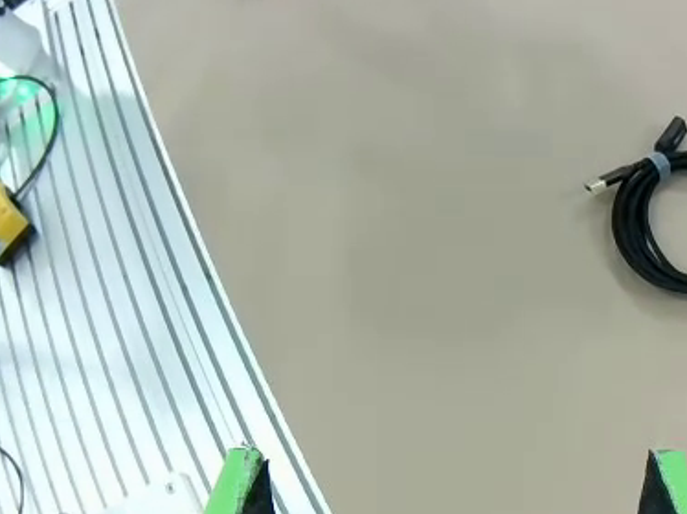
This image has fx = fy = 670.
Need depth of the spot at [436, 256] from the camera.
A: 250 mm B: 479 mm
B: 479 mm
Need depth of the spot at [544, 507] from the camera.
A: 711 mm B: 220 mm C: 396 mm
C: 396 mm
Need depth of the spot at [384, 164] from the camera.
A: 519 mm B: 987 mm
A: 519 mm
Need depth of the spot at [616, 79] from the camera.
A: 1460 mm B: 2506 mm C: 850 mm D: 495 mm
D: 495 mm
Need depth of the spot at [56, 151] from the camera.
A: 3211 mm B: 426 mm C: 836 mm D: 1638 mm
C: 836 mm
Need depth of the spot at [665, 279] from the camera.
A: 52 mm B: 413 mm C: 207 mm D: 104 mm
B: 413 mm
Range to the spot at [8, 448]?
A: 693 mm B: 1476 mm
A: 693 mm
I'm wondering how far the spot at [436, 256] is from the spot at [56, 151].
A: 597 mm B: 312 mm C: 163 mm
A: 597 mm
